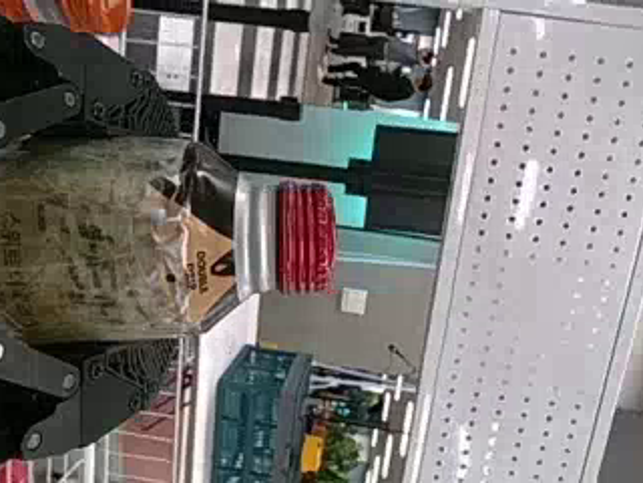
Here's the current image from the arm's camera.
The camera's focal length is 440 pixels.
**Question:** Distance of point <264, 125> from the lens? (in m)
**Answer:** 2.17

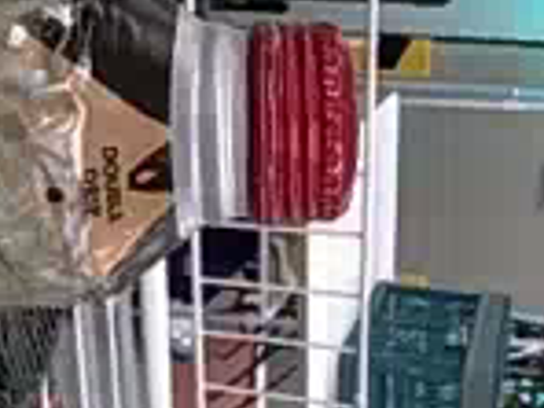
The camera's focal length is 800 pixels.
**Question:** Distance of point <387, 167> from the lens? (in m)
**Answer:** 1.48

